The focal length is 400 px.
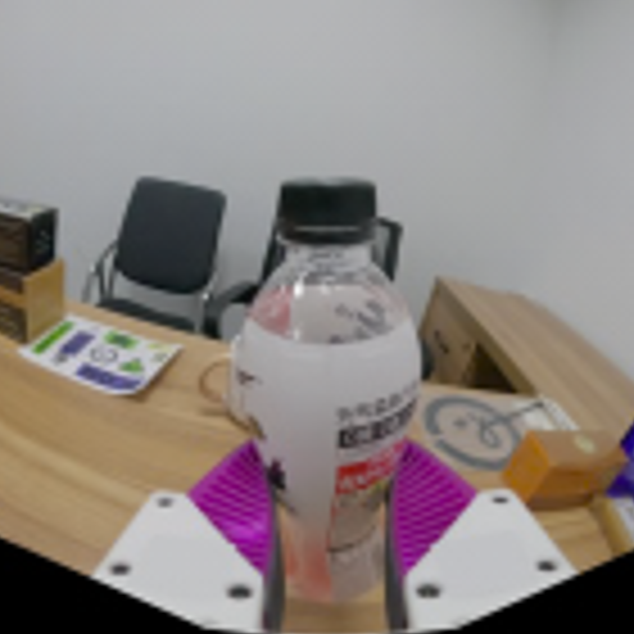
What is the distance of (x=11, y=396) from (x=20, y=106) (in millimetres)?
1875

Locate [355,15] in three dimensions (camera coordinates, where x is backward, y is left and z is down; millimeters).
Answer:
(-1277, -149, -1231)

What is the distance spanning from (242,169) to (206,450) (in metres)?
1.372

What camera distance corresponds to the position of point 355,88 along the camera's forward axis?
1.404 metres

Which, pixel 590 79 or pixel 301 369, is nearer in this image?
pixel 301 369

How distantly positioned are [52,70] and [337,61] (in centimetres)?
137.0

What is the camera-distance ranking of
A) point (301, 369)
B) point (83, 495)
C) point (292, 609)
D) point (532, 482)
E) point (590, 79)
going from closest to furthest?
point (301, 369) → point (292, 609) → point (83, 495) → point (532, 482) → point (590, 79)

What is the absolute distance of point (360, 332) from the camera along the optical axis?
9.5cm

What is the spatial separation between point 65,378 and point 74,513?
0.198 metres

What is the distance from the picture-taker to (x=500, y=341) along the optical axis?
0.877 meters

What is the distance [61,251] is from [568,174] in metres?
2.280

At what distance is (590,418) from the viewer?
1.951ft

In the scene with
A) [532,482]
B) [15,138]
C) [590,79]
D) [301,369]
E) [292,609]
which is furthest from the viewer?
[15,138]

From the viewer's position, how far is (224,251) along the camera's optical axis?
1.642 meters

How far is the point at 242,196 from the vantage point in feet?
5.115

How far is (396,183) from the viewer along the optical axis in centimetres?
155.7

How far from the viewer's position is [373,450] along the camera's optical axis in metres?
0.103

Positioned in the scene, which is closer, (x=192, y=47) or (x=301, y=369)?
(x=301, y=369)

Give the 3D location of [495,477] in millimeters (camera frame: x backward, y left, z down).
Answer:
(-421, -215, 201)

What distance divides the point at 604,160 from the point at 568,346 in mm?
704

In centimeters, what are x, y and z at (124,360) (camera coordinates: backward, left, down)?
(-46.8, 24.8, 5.9)

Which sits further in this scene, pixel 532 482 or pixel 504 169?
pixel 504 169

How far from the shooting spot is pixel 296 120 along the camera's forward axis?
1.448 m
